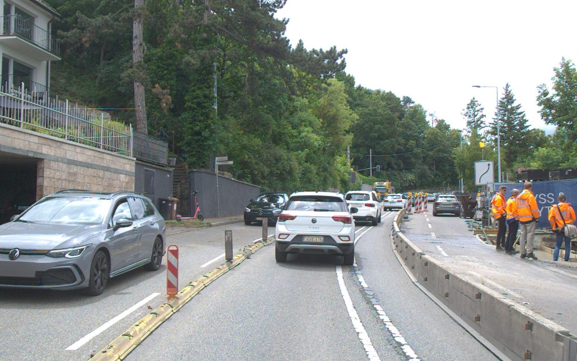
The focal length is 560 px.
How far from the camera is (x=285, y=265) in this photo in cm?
1202

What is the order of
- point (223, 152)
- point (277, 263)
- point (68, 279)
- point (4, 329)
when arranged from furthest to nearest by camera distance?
point (223, 152) > point (277, 263) > point (68, 279) > point (4, 329)

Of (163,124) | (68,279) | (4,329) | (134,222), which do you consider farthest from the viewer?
(163,124)

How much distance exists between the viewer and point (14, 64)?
31157 mm

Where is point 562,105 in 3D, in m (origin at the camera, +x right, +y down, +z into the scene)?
(12.91, -3.37, 26.79)

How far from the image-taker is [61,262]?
782 centimetres

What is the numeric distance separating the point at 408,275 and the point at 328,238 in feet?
5.65

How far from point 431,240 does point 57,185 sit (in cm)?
1244

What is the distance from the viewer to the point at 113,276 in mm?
8559

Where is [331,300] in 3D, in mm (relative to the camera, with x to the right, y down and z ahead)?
(639, 1687, 8320)

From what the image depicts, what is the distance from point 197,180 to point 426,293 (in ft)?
61.0

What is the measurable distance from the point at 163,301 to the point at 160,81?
24536 millimetres

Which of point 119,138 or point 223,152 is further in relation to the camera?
point 223,152

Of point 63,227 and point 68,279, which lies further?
point 63,227

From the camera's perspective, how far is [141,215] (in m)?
10.2

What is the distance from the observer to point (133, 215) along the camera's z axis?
33.6 feet

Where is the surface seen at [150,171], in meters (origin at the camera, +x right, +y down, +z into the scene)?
(-5.79, -0.37, 23.56)

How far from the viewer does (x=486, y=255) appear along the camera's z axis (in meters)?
15.2

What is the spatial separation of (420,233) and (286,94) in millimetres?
16394

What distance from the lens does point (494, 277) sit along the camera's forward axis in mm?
11124

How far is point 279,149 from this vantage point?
1648 inches

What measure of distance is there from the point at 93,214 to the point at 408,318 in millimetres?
6196

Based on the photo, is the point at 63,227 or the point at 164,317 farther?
the point at 63,227
